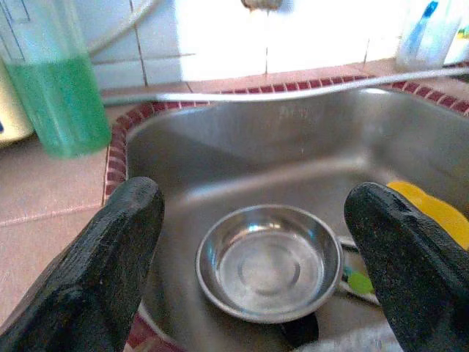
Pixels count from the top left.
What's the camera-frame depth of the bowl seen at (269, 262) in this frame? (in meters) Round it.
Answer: 0.36 m.
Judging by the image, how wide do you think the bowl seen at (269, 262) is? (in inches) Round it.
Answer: 6 in.
